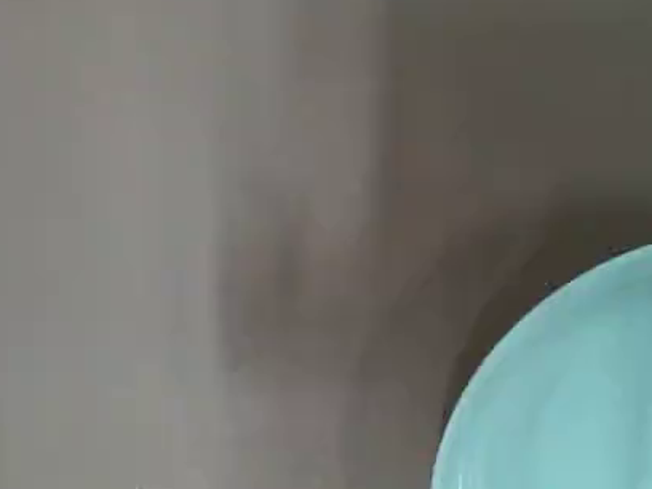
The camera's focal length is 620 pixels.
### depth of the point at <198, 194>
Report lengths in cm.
22.4

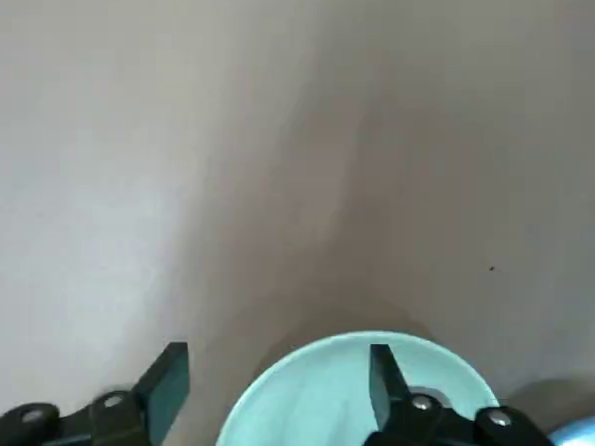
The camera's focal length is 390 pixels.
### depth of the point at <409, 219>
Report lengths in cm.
26.7

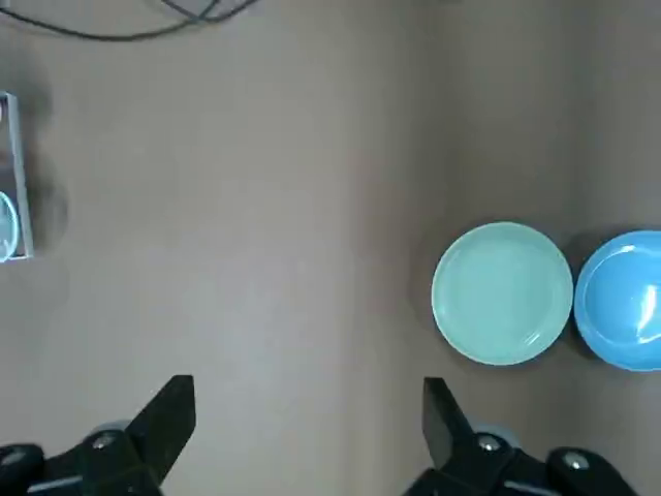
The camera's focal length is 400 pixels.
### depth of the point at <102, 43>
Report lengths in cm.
56.4

